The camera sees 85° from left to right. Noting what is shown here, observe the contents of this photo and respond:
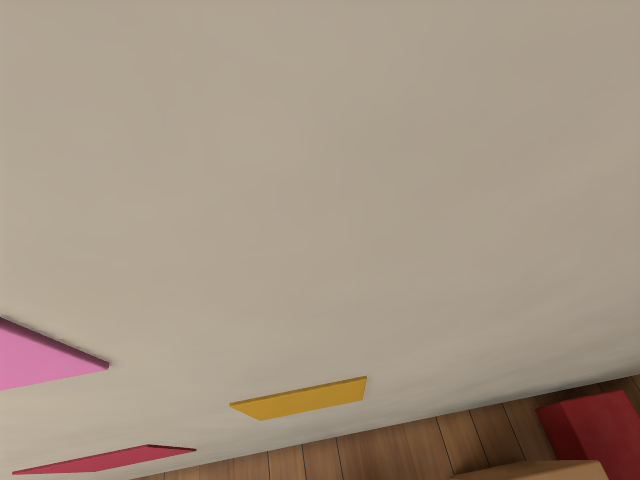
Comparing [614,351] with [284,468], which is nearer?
[614,351]

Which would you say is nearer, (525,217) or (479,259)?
(525,217)

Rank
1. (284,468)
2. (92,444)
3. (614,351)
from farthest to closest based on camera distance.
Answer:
(284,468)
(614,351)
(92,444)

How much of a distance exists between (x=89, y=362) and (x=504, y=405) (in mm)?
1511

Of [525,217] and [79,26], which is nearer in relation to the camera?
[79,26]

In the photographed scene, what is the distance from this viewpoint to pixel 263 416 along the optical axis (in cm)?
56.1

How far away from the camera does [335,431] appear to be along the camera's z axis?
111.6cm

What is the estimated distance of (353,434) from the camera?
4.365ft

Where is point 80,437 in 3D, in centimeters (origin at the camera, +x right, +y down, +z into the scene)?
(-31.9, 26.3, 46.8)

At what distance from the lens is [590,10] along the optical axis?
0.312 feet

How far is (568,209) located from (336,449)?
137.9cm

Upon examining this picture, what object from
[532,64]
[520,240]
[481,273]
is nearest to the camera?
[532,64]

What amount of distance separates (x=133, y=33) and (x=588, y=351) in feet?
2.593

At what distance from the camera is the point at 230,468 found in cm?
129.9

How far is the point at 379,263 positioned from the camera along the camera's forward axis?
198 millimetres

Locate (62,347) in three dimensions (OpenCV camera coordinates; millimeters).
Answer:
(-155, 65, 212)

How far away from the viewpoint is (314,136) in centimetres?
11.5

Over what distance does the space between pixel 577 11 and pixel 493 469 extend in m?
1.435

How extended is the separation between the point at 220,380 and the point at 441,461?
4.096ft

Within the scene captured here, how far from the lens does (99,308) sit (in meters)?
0.185

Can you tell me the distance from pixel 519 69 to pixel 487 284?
0.182 metres

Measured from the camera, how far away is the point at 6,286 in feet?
0.506

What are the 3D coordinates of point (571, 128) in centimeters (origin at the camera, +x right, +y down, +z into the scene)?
(9.5, -4.2, 13.3)
